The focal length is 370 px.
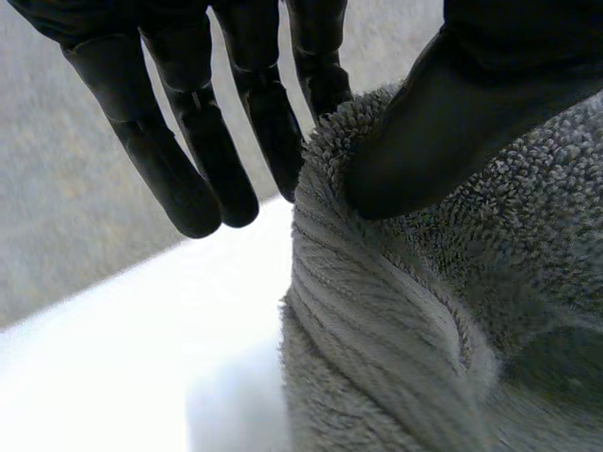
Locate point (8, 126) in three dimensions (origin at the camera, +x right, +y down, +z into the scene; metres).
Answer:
(-0.382, -0.133, 0.476)

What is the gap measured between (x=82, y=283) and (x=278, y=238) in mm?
322

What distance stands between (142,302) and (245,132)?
12.17 inches

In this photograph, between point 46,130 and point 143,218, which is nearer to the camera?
point 46,130

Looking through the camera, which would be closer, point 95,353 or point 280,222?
point 95,353

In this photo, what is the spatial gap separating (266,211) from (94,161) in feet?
0.843

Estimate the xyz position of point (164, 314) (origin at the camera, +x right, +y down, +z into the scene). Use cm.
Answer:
(-14.8, 9.2, 39.5)

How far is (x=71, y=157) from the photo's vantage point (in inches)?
20.14

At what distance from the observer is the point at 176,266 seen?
1.668 ft

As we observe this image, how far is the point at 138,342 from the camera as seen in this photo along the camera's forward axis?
36.6 cm

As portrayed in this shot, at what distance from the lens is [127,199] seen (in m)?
0.553

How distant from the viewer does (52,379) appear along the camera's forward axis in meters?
0.361

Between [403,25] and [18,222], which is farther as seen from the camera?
[403,25]

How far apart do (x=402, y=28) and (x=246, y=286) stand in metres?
0.564

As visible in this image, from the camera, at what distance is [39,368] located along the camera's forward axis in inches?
15.32

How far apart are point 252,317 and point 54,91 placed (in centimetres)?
41.6

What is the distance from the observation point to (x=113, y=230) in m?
0.556

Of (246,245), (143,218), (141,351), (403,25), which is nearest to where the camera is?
(141,351)

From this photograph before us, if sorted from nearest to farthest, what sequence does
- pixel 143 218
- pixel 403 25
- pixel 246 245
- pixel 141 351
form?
pixel 141 351 → pixel 246 245 → pixel 143 218 → pixel 403 25

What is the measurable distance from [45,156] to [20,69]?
4.35 inches

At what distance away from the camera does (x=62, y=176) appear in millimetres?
513

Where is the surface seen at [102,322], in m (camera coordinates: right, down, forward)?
(-0.237, 0.111, 0.434)

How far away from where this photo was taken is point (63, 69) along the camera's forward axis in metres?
0.484
